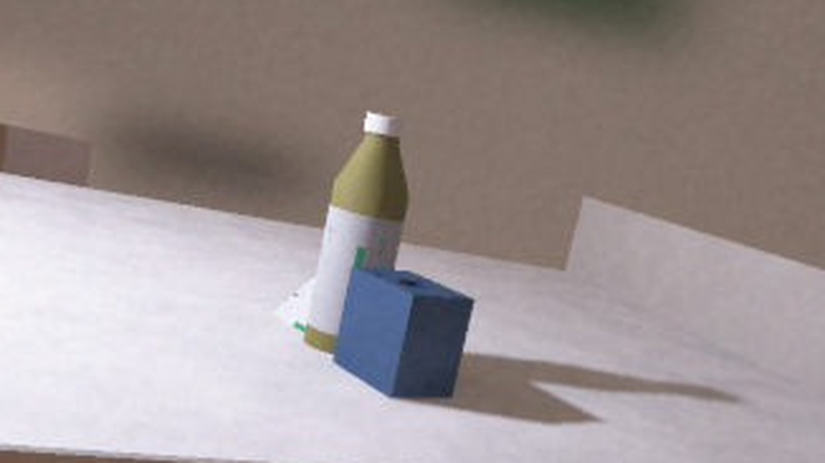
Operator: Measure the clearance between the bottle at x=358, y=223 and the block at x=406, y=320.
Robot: about 1.0 cm
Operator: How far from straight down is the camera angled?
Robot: about 83 degrees
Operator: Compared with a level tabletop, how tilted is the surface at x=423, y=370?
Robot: about 90 degrees
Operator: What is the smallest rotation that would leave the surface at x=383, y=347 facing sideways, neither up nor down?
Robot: about 0 degrees
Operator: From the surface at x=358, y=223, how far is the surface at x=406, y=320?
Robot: about 10.5 cm
